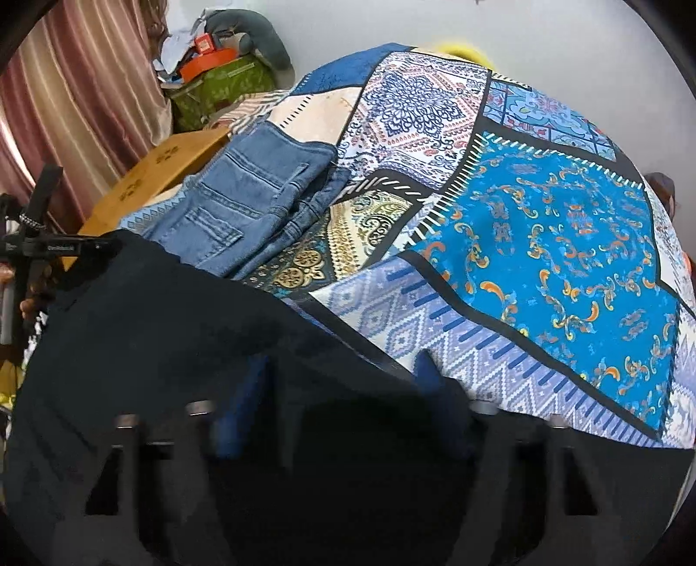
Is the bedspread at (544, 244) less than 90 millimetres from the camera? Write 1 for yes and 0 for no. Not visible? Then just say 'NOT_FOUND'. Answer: 0
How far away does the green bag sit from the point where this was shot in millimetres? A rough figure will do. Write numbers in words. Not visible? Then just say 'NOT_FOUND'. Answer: Nine hundred ten millimetres
